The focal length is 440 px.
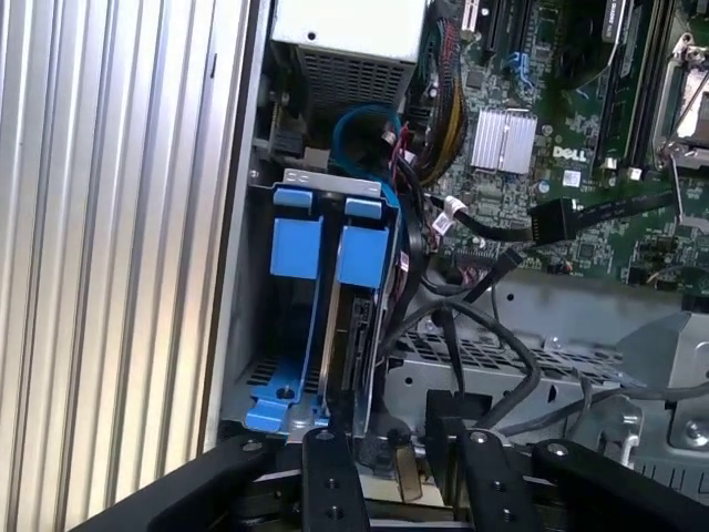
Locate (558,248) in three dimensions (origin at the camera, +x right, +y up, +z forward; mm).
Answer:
(158, 17, 338)

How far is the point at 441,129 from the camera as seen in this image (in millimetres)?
257

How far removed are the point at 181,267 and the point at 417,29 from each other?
0.258 metres

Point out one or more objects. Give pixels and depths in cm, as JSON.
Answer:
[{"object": "black flat connector", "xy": [551, 222], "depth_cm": 14.4}, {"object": "disk", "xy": [357, 338], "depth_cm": 20.9}, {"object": "motherboard", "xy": [576, 133], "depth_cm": 32.9}]

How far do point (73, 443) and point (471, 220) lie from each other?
36.6 cm

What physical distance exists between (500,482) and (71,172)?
0.378m

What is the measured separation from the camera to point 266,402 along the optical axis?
8.86 inches

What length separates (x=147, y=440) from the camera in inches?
14.32

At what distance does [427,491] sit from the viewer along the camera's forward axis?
0.196 meters

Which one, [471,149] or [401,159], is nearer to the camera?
[401,159]

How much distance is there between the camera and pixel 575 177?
0.332 metres

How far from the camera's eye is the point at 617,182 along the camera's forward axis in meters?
0.334

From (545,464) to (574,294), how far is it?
284mm

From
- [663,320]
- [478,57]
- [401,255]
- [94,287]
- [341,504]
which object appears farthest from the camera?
[94,287]

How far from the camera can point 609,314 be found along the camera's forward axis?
0.357 meters

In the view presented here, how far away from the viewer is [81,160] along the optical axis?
34.2 centimetres

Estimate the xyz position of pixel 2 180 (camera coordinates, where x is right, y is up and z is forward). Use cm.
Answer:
(-27.9, 7.2, 34.2)

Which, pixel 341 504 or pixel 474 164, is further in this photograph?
pixel 474 164
